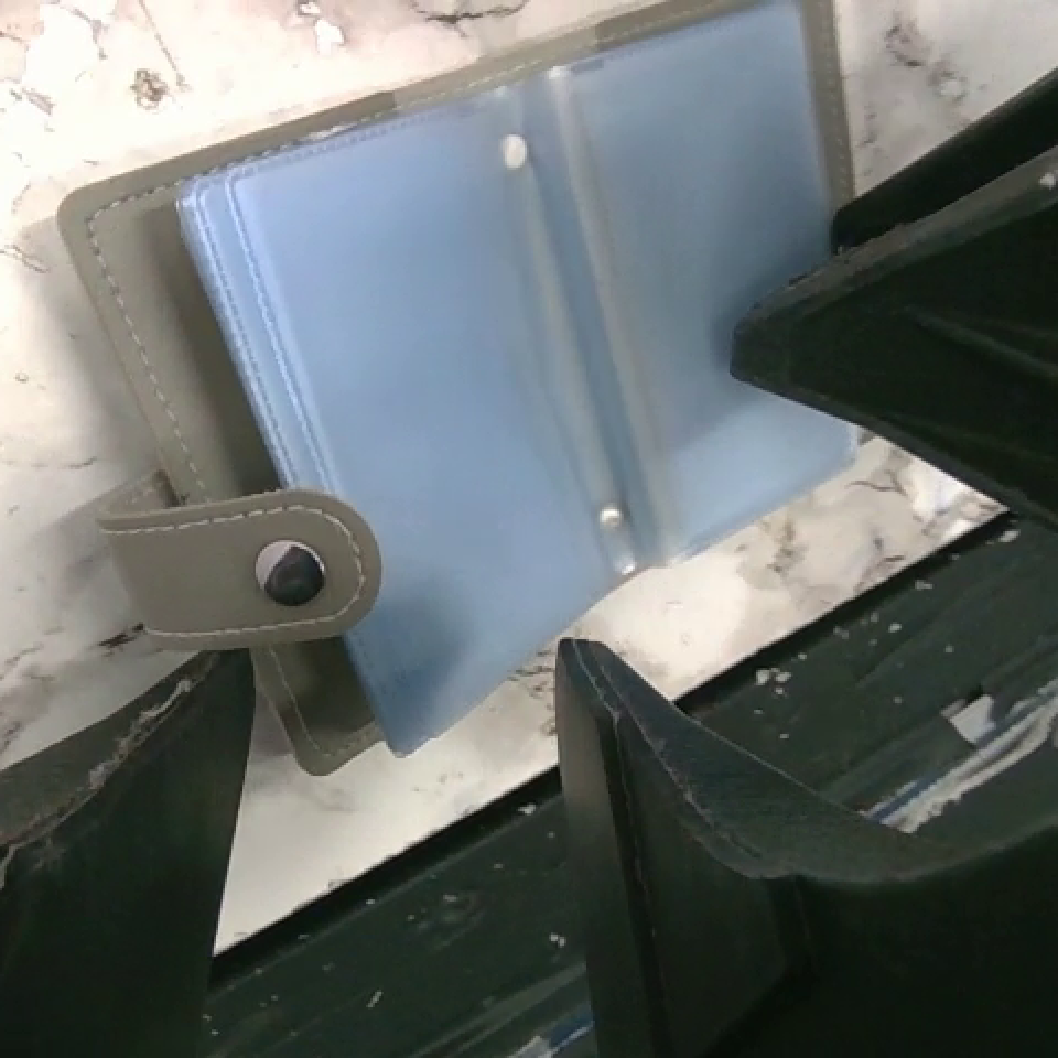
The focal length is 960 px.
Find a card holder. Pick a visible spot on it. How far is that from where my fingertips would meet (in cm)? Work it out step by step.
Where the fingertips would meet: pixel (407, 661), depth ~ 14.9 cm
Card holder: pixel (488, 263), depth ~ 16.4 cm
Forward = object depth - fingertip depth = 16.4 - 14.9 = 1.5 cm
Right of the fingertips ~ 1.3 cm
Down from the fingertips ~ -6.6 cm
Straight-line distance = sqrt(forward**2 + right**2 + down**2) = sqrt(1.5**2 + 1.3**2 + (-6.6)**2) = 6.9 cm
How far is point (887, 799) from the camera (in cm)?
26.5
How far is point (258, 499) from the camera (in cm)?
12.6
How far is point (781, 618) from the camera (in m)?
0.231
